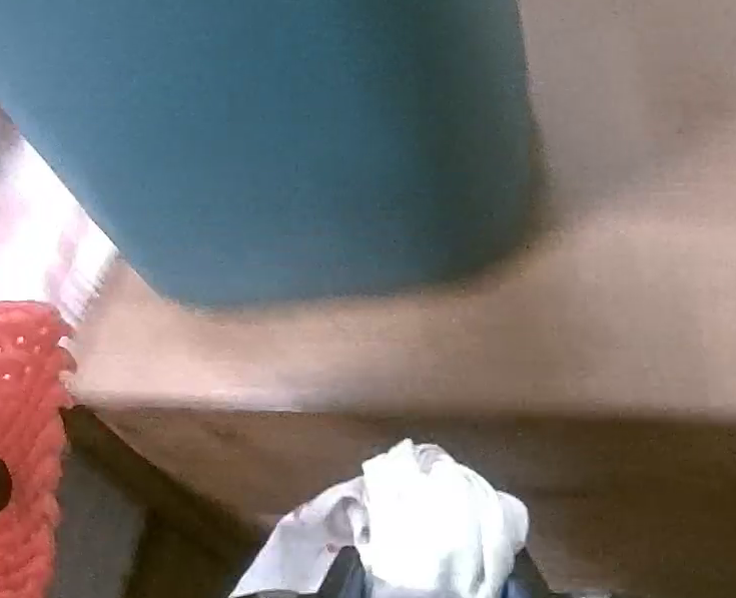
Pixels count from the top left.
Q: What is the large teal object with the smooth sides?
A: A bin or similar container
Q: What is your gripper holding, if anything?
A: It is holding a crumpled piece of white, cloth-like material.
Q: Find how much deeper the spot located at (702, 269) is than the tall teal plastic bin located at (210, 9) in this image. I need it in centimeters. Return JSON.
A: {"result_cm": 7.8}
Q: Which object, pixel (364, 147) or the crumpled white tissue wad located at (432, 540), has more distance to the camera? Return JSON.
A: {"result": "pixel (364, 147)"}
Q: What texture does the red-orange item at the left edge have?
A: A bumpy, knitted or woven look
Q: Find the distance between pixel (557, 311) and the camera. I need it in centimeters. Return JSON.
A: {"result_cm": 31.1}
